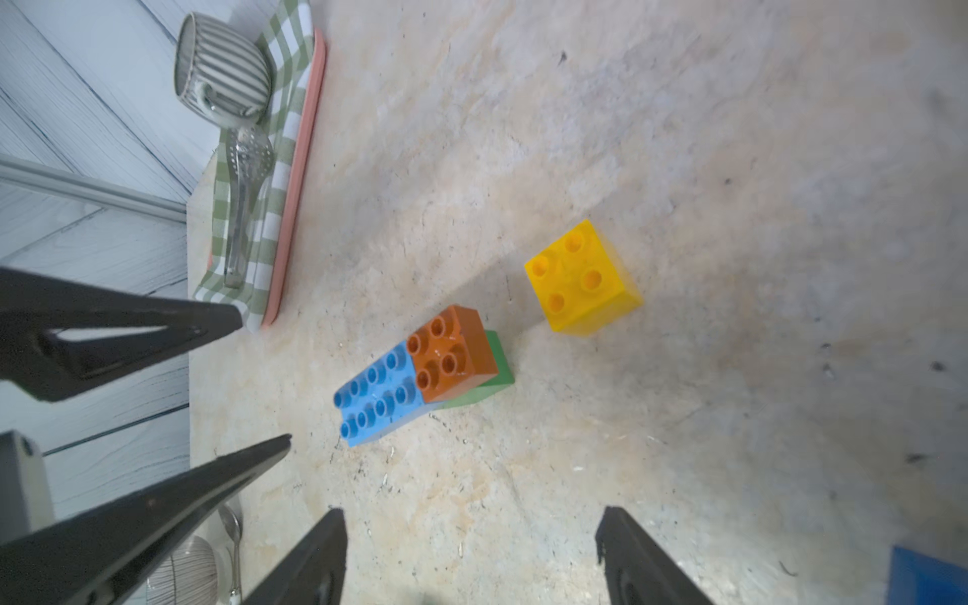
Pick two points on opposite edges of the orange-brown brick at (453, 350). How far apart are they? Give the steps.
Real span ≈ 3.6 cm
Edge pixels: (414, 365), (487, 339)
Apparent span = sqrt((487 - 414)^2 + (365 - 339)^2) = 77 px
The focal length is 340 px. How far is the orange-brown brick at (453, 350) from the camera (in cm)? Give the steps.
Depth = focal length * real span / apparent span = 340 * 3.6 / 77 = 15.9 cm
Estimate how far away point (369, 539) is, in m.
0.256
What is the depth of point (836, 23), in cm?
12.2
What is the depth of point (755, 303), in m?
0.130
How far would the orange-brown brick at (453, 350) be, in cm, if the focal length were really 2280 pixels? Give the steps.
Depth = focal length * real span / apparent span = 2280 * 3.6 / 77 = 106.6 cm
